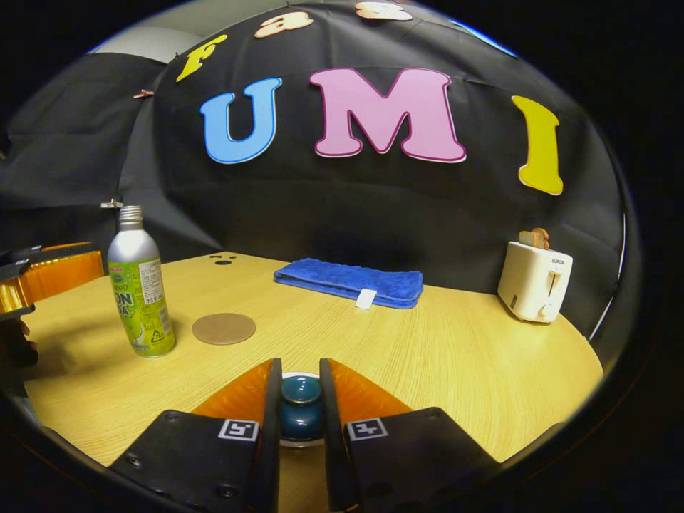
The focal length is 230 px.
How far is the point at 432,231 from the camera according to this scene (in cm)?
59.7

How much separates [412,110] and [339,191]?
34.9cm

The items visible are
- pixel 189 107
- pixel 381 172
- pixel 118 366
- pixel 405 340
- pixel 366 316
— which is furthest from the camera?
pixel 189 107

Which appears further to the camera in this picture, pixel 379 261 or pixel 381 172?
pixel 379 261

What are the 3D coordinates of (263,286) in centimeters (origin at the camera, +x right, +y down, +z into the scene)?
(-20.0, 8.7, 56.3)

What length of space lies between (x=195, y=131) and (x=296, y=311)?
0.93 meters

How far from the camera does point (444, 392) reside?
21.5cm

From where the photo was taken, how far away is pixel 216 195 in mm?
786

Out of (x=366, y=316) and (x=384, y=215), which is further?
(x=384, y=215)

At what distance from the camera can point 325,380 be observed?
10.7 centimetres

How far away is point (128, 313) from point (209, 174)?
0.78m

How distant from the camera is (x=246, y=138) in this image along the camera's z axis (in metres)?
0.65

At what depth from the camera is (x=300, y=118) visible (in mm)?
581

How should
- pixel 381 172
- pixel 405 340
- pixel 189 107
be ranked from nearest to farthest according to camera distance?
pixel 405 340, pixel 381 172, pixel 189 107

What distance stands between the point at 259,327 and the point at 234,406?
303 millimetres

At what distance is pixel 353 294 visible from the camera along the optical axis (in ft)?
1.79

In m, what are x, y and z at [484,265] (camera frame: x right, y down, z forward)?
(0.416, 0.025, 0.571)

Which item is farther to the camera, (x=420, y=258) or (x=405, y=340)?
(x=420, y=258)

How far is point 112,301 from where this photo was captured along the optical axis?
328mm

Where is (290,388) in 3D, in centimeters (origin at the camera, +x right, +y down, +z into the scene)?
(-2.3, 7.8, 9.9)

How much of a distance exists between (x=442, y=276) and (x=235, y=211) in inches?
29.88

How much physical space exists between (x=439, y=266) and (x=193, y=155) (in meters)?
1.05

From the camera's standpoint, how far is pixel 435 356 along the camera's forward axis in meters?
0.30
